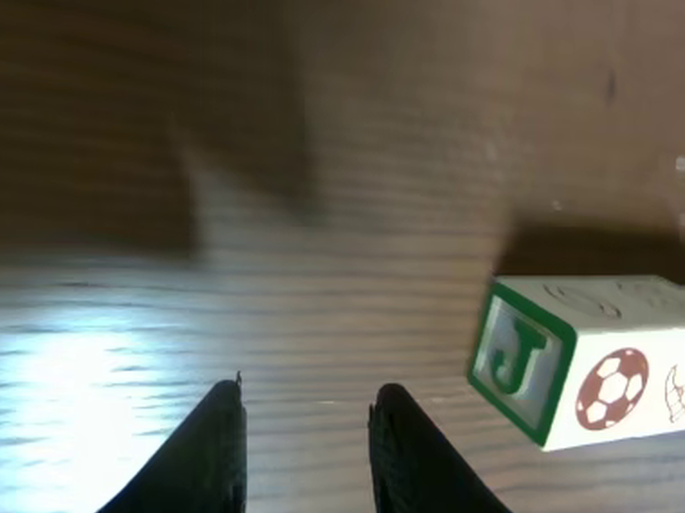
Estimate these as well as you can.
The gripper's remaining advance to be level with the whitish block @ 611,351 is 1.1 inches.
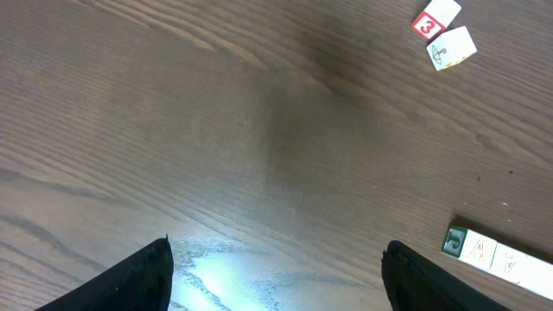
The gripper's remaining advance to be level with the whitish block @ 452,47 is 9.3 inches.
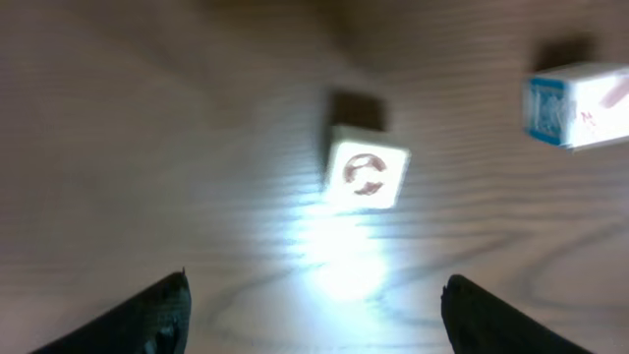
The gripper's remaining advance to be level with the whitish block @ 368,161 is 2.4 inches.
